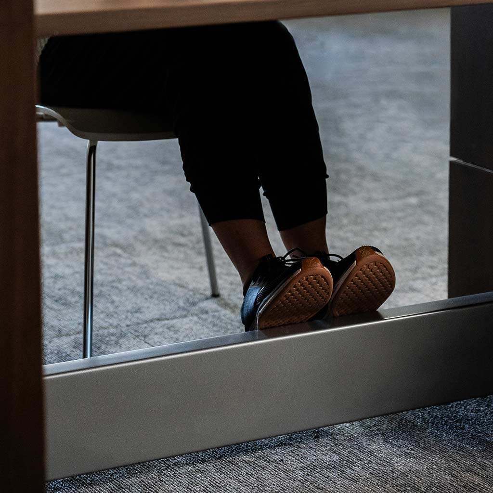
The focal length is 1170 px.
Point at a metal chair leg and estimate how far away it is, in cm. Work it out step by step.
Location: (89, 251)
Edges: (86, 356), (91, 140)
Apparent span = sqrt((91 - 86)^2 + (356 - 140)^2) = 216 px
Real span ≈ 38.1 cm
Distance = focal length * real span / apparent span = 1170 * 38.1 / 216 = 206.4 cm
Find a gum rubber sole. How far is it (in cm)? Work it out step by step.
Location: (298, 296)
Edges: (258, 328), (328, 270)
Apparent span = sqrt((328 - 258)^2 + (328 - 270)^2) = 91 px
Real span ≈ 13.7 cm
Distance = focal length * real span / apparent span = 1170 * 13.7 / 91 = 176.1 cm
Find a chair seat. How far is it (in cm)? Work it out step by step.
Location: (109, 123)
Edges: (36, 113), (176, 136)
Apparent span = sqrt((176 - 36)^2 + (136 - 113)^2) = 142 px
Real span ≈ 24.9 cm
Distance = focal length * real span / apparent span = 1170 * 24.9 / 142 = 205.2 cm
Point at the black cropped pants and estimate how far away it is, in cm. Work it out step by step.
Location: (209, 108)
Edges: (53, 37), (325, 169)
Apparent span = sqrt((325 - 53)^2 + (169 - 37)^2) = 302 px
Real span ≈ 49.6 cm
Distance = focal length * real span / apparent span = 1170 * 49.6 / 302 = 192.2 cm
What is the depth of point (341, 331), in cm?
174.6
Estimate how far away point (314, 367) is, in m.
1.749
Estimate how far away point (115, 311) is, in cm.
250.7
